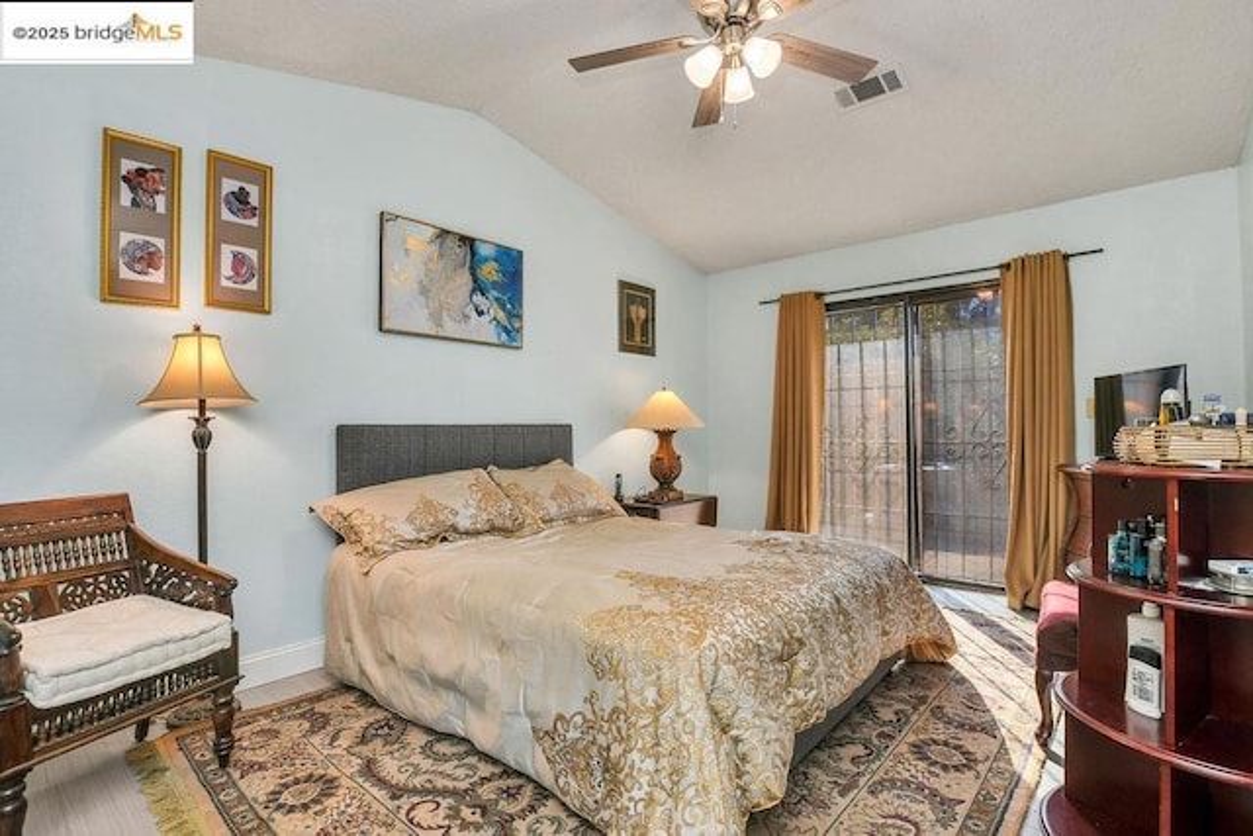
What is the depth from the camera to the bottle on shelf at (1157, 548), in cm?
155.7
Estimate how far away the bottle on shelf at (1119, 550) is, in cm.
167.6
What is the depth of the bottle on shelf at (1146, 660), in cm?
159.1
